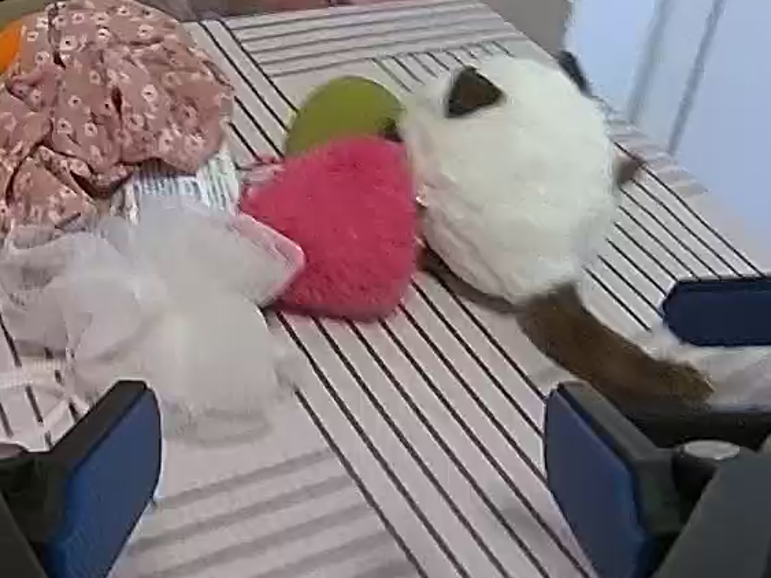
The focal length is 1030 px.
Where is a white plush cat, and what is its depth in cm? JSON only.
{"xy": [515, 196], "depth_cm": 32.6}
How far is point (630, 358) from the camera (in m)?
0.318
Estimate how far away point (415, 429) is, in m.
0.300
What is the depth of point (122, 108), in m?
0.325
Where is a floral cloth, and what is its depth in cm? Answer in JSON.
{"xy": [97, 128], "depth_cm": 33.4}
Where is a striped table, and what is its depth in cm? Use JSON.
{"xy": [330, 525], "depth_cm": 26.7}
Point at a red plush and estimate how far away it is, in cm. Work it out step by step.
Position in the image: (337, 230)
Edge pixels: (314, 149), (364, 321)
Size in pixels = √((364 - 314)² + (321 - 149)²) = 179 px
Real size ≈ 5.8 cm
Depth = focal length · real size / size in pixels = 1030 · 5.8 / 179 = 33.4 cm
